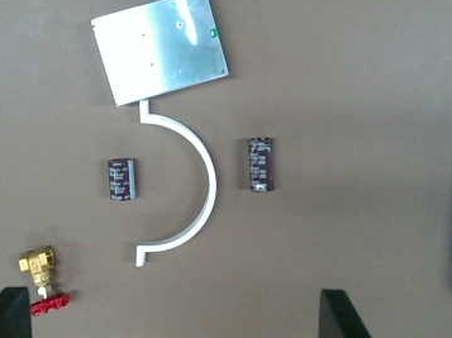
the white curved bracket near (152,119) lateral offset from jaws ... 2 inches left
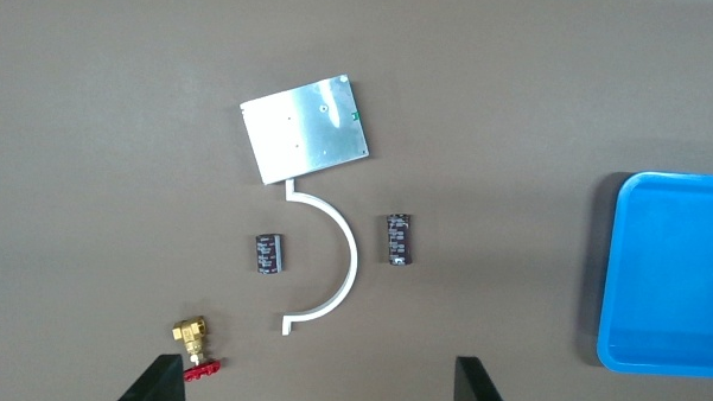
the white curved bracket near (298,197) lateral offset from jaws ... 2 inches left
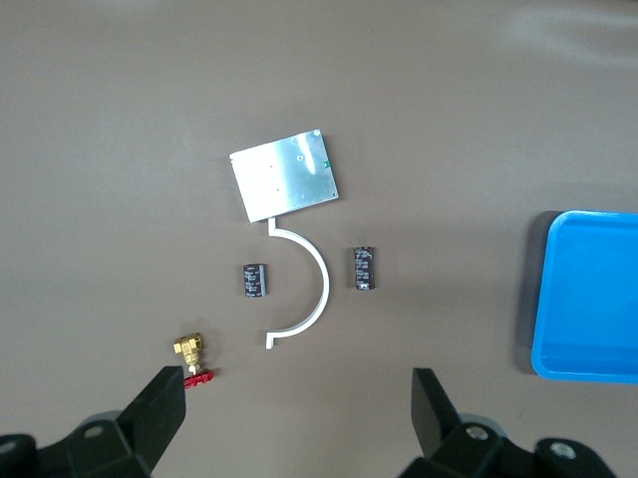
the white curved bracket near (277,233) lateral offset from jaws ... 2 inches left
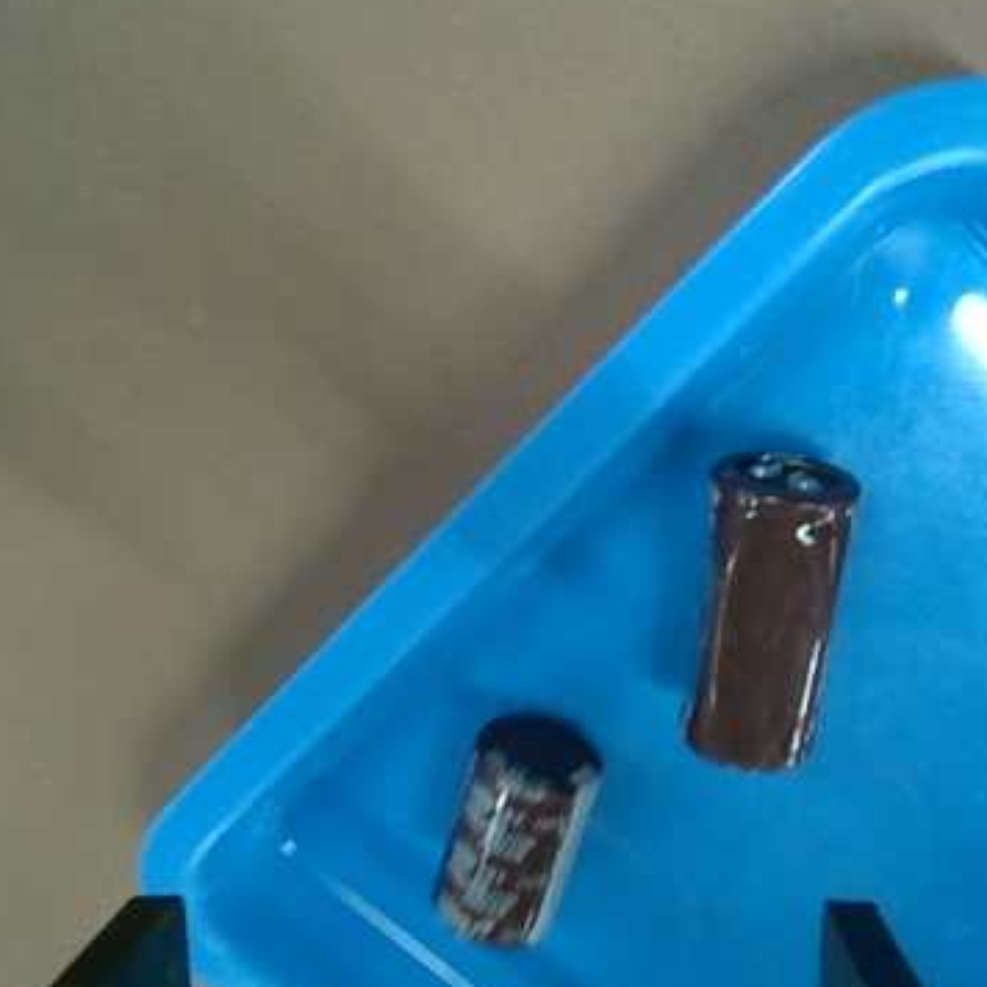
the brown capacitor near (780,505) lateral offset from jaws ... 2 inches right
